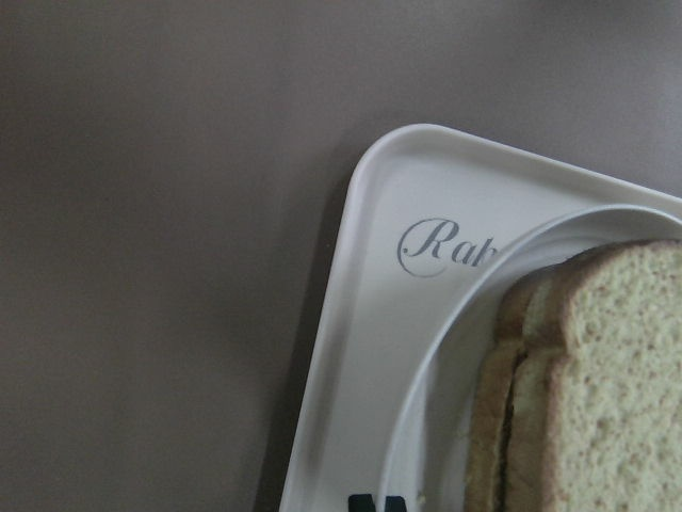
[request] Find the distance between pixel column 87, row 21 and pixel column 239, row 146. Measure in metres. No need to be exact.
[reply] 0.07 metres
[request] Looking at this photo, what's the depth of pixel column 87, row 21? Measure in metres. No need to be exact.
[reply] 0.19 metres
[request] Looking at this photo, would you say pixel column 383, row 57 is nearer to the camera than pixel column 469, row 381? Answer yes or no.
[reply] No
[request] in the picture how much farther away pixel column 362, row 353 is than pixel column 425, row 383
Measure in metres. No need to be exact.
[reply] 0.04 metres
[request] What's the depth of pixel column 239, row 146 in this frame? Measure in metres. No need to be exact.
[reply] 0.20 metres
